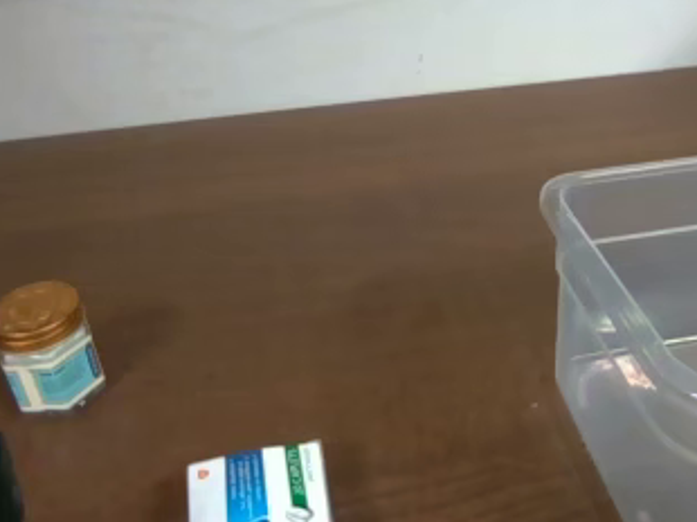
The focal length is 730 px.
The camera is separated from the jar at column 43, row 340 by 31.7 centimetres.
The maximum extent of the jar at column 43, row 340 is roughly 5.9 centimetres.
